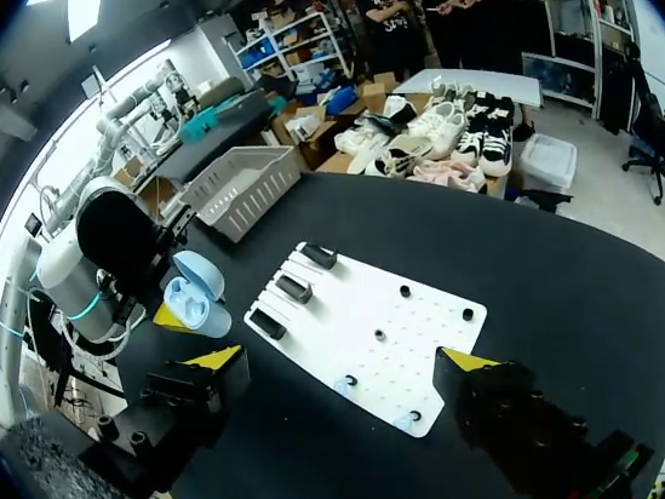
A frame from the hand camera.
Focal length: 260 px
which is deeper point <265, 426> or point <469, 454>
Point <265, 426> is further away.

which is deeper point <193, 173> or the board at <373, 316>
Point <193, 173> is further away.

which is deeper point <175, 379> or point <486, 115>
Point <486, 115> is further away.

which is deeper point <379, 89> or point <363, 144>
Point <379, 89> is further away.

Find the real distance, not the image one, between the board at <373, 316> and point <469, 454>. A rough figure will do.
I'd say 20 centimetres.

